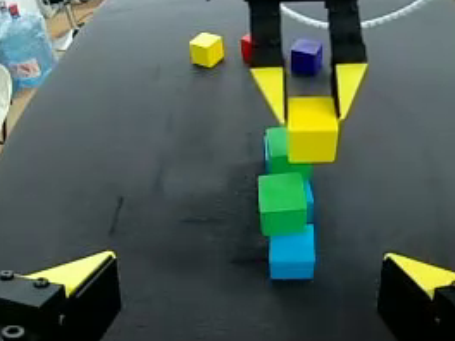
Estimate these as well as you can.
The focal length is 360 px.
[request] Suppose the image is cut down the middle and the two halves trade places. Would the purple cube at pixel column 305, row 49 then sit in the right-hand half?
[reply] no
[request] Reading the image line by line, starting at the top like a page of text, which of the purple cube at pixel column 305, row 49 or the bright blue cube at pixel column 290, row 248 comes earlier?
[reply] the purple cube
